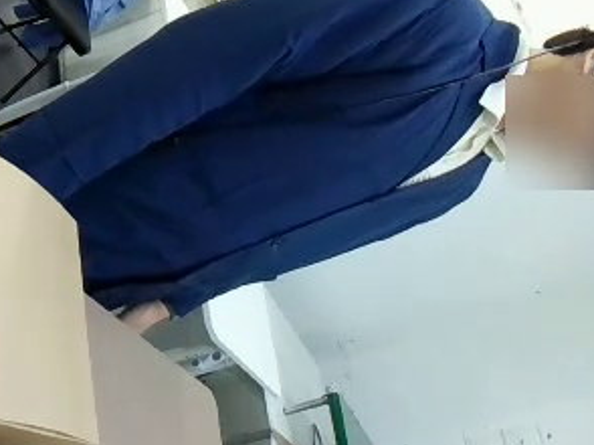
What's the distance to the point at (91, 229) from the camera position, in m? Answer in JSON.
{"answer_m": 0.921}
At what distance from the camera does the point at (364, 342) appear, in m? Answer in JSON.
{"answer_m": 3.972}
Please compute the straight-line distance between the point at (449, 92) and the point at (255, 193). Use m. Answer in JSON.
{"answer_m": 0.268}
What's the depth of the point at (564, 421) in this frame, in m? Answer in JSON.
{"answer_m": 3.496}
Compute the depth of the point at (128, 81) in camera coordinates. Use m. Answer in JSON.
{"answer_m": 0.814}
